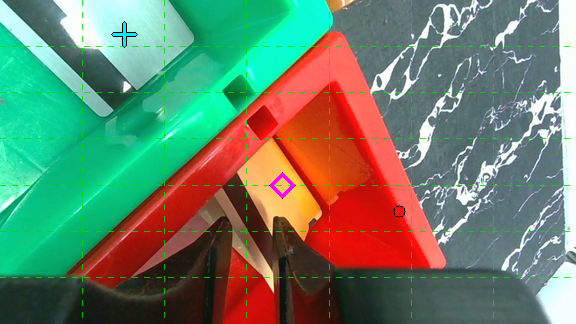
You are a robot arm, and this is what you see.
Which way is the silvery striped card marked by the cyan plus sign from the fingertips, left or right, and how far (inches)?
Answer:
1.9 left
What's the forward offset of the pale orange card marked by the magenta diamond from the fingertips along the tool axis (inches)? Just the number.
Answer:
1.4
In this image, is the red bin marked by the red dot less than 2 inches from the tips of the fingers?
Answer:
no
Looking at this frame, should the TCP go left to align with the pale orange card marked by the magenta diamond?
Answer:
no
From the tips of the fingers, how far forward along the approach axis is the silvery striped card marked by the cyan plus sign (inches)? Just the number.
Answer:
1.9
